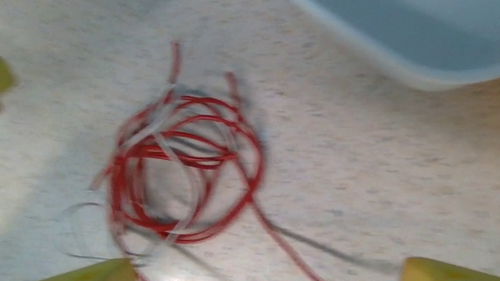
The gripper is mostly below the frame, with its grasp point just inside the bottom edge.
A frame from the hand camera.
Along the approach axis only, how far from the fingertips to the white tray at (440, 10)? (in inches) Reply in plain English.
Only counting the approach direction, the white tray is forward of the fingertip plane by 6.5 inches.

do i go right to grab the white tray? (Y/N)
Y

Up or down from the gripper's aim in the wrist cam: how far to the white tray? (in inches) Reply in plain English.
From the hand camera's perspective, the white tray is offset from the gripper centerline by 2.2 inches up.

